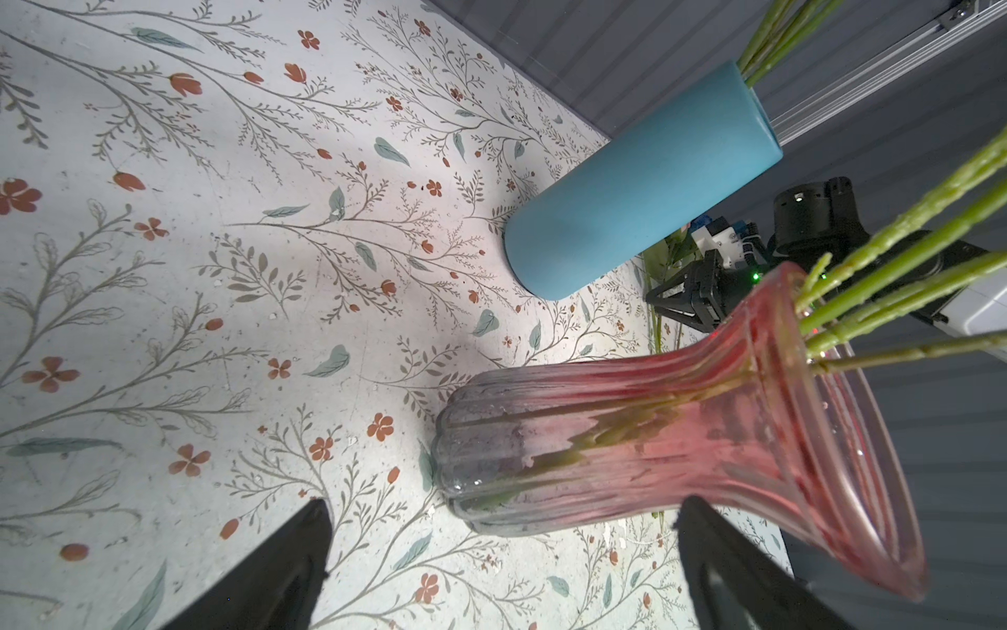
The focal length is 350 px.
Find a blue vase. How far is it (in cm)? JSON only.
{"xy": [704, 145], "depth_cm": 22.7}
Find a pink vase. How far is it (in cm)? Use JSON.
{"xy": [568, 444], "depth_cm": 17.1}
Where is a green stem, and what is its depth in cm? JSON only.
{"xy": [823, 316], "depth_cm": 12.8}
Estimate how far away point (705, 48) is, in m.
0.528
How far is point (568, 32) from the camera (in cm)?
48.4
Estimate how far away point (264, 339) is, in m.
0.203
